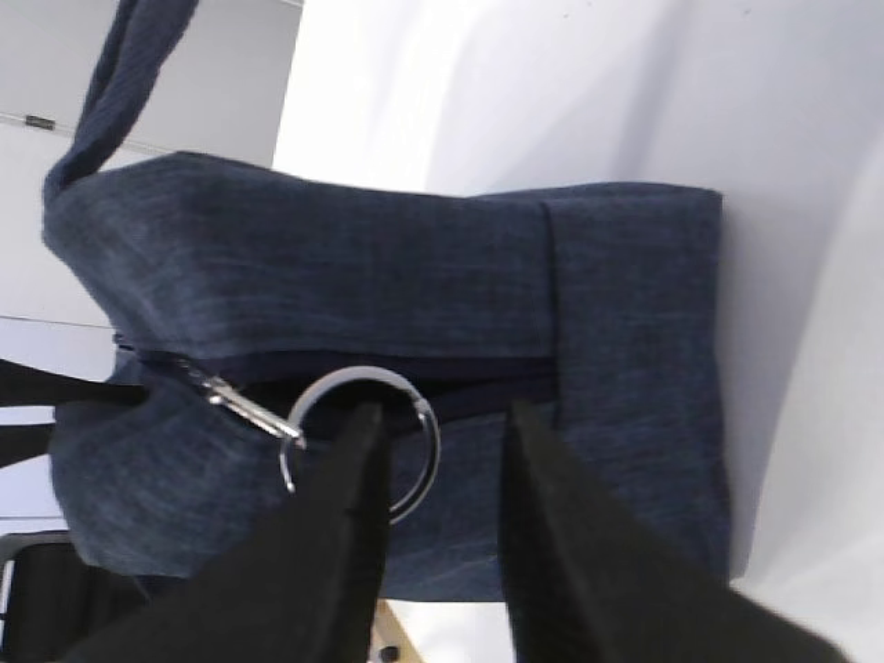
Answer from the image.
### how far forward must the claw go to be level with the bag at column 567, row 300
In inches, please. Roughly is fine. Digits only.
2

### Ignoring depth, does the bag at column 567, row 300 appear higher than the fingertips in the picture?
yes

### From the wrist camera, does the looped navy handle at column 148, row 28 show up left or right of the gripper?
left

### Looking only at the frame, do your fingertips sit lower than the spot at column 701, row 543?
no

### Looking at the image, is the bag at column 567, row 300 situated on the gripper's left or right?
right

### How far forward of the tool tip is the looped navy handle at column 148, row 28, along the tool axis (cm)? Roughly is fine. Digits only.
9

